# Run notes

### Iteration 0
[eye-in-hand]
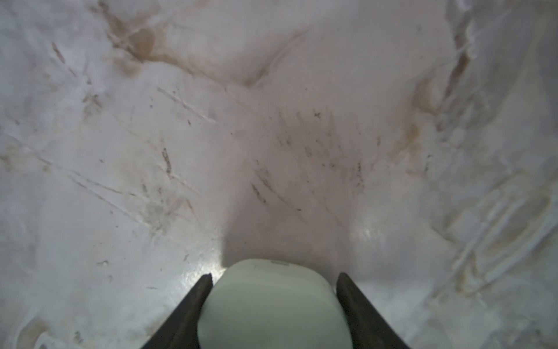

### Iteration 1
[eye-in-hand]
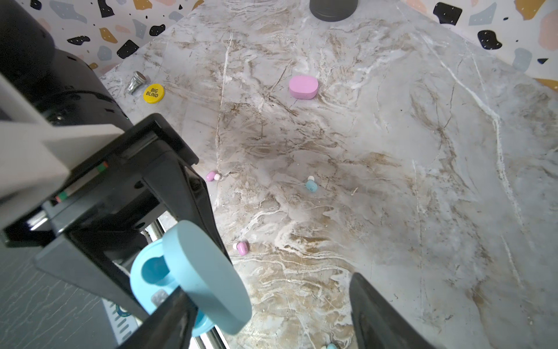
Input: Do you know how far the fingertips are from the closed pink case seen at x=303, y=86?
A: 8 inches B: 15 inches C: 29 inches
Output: B

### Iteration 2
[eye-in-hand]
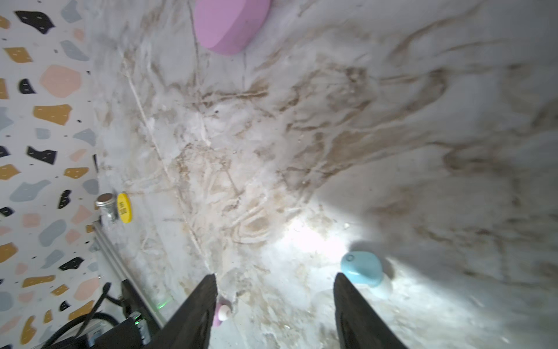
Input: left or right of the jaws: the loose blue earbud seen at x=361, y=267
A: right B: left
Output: A
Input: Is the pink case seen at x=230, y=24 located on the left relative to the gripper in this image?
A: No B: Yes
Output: B

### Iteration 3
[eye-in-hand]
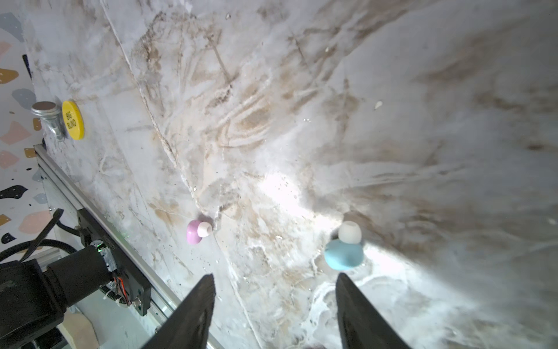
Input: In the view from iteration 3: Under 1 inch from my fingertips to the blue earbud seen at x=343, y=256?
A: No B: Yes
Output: A
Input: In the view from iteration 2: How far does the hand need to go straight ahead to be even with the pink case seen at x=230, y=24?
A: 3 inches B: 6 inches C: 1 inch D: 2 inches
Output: A
